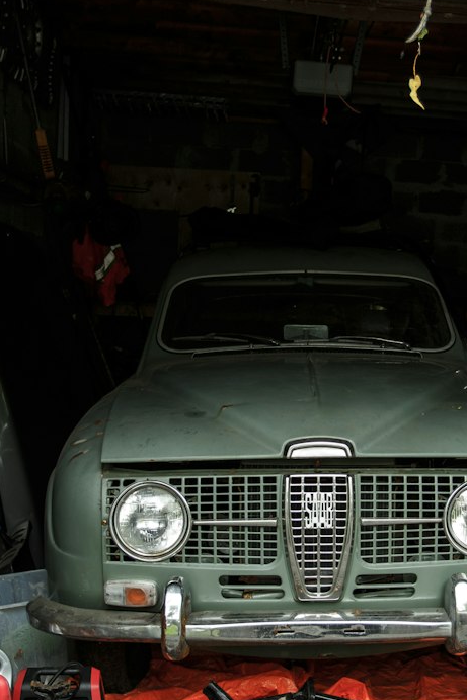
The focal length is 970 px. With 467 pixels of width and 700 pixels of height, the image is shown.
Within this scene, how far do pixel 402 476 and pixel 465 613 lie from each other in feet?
1.61

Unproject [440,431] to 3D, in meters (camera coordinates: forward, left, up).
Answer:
(3.32, -0.72, -0.28)

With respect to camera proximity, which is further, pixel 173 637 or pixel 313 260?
pixel 313 260

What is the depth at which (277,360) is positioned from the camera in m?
4.14

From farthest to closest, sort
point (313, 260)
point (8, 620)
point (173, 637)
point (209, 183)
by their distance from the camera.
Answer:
point (209, 183) → point (313, 260) → point (8, 620) → point (173, 637)

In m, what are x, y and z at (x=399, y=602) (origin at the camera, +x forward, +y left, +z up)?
(3.16, -0.56, -0.85)

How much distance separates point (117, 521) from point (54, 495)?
1.00 ft

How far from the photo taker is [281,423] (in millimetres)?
3345

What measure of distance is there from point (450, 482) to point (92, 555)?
123cm

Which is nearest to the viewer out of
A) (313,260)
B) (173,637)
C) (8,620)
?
(173,637)

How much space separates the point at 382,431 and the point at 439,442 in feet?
0.65

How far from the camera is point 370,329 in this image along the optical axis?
4.54 metres

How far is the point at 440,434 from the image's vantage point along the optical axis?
330 centimetres

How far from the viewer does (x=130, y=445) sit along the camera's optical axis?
3.31 m

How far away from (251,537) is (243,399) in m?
0.58

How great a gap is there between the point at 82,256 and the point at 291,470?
15.2 ft

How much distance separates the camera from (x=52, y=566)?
3.40 m

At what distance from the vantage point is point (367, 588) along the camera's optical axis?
319cm

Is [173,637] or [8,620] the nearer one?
[173,637]

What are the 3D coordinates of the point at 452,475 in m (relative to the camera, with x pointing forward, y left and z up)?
(3.23, -0.74, -0.43)

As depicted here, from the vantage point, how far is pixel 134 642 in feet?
10.8

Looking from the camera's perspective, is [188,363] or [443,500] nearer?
[443,500]

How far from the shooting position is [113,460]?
10.7 feet
